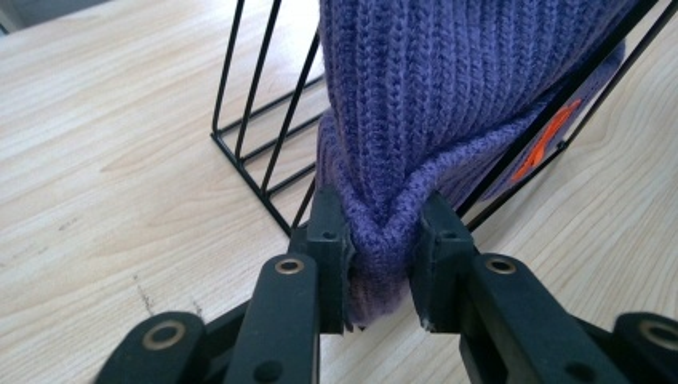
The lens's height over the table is 188 mm.
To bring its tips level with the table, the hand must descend 88 mm.
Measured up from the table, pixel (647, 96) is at 0 mm.
